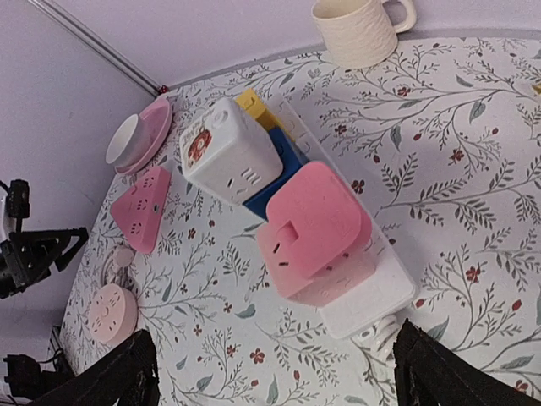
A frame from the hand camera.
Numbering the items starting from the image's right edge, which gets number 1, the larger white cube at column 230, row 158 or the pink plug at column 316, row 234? the pink plug
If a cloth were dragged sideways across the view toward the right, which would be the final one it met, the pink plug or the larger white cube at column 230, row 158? the pink plug
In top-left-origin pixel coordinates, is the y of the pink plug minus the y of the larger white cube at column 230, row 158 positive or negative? positive
